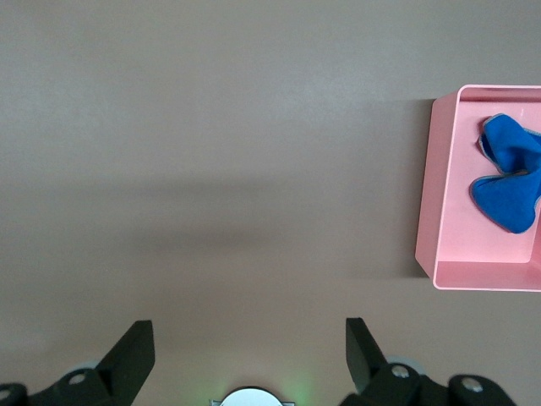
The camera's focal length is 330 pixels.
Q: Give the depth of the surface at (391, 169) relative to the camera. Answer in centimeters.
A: 59.7
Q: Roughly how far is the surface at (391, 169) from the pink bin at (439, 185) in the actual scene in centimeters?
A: 9.3
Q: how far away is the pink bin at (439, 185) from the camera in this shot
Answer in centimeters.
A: 52.8
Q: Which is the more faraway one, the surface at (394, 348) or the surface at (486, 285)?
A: surface at (394, 348)
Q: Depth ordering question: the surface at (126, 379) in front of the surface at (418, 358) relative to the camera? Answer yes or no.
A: yes
